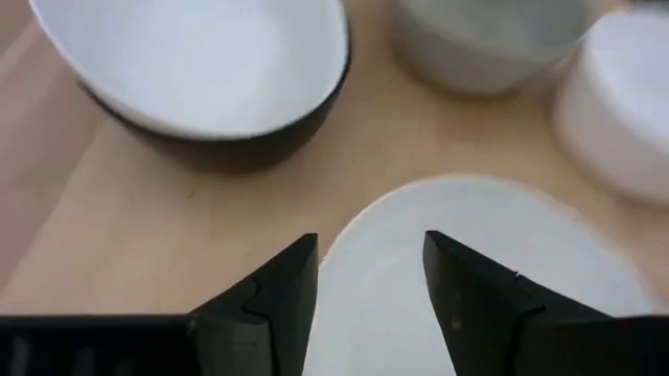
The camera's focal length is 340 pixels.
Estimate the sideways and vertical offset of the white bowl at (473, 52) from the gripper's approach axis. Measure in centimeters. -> 8.2 cm right, 6.6 cm up
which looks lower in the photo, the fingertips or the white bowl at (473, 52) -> the fingertips
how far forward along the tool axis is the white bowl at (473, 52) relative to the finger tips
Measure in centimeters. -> 15.1 cm
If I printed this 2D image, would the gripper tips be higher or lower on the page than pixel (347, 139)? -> lower
